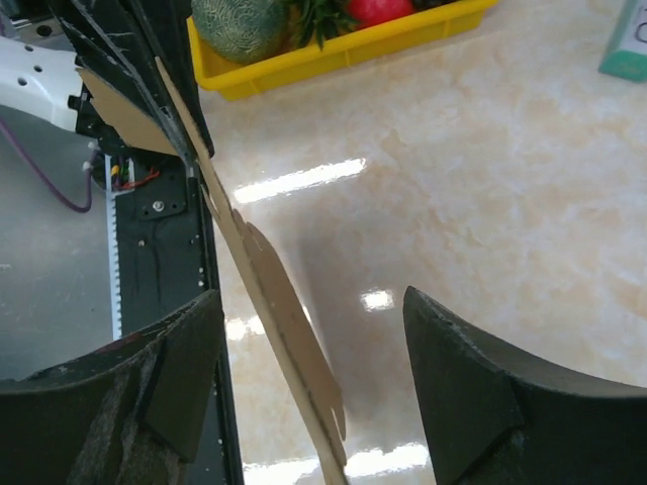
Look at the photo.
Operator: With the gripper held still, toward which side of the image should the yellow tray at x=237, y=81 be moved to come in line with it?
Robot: Right.
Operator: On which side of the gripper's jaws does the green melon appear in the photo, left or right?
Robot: Left.
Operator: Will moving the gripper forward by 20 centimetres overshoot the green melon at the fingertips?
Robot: No.
